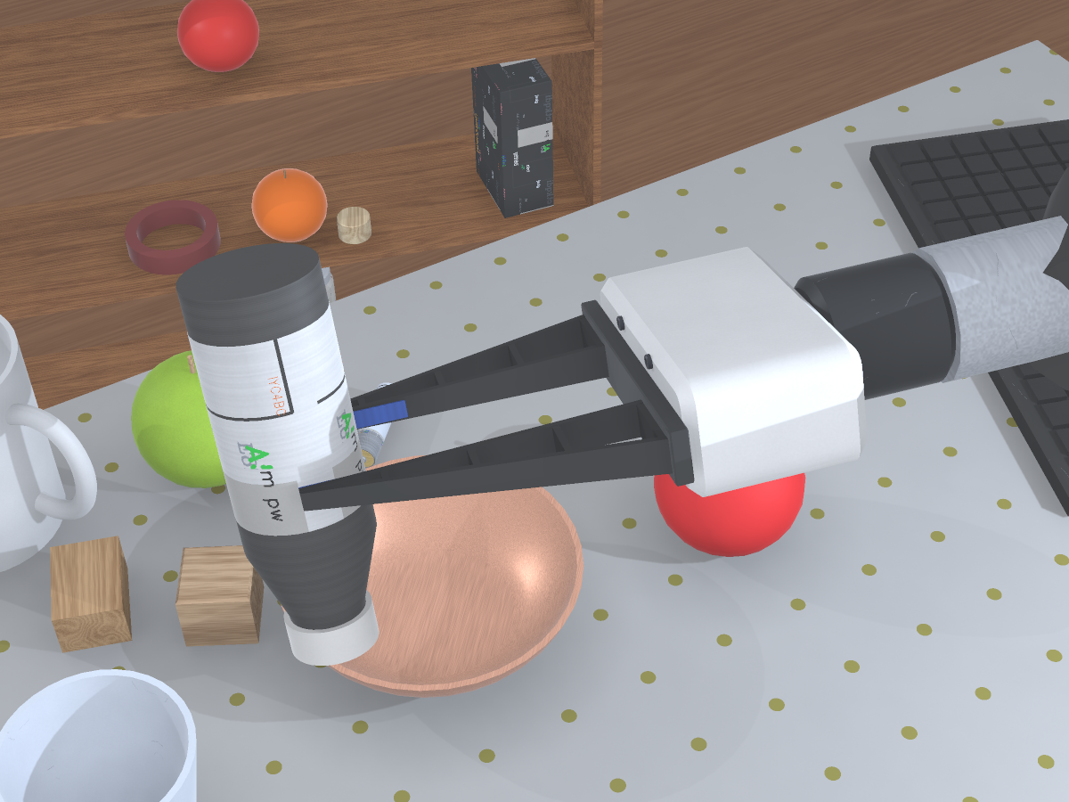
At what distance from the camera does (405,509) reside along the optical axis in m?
0.85

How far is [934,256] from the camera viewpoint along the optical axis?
1.877 ft

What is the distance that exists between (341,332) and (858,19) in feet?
6.23

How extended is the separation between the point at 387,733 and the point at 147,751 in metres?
0.11

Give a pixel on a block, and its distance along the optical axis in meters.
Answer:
(218, 597), 0.791 meters

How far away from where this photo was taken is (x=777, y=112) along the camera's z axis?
2506mm

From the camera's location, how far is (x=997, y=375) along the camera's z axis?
92.1 centimetres

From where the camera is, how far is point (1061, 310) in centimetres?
56.8

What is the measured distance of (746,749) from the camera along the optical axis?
0.77 metres

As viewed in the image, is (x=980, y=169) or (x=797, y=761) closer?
(x=797, y=761)

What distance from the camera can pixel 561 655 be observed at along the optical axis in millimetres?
807

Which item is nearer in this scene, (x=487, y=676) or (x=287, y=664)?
(x=487, y=676)

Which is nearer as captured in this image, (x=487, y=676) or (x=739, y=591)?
(x=487, y=676)

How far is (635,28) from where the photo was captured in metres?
2.67

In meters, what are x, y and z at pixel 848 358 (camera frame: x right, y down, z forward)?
(0.096, -0.013, 0.526)

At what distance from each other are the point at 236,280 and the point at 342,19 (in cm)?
137.1

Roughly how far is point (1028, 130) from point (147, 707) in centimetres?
65.2

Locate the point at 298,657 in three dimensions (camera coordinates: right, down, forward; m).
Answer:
(-0.079, 0.086, 0.577)
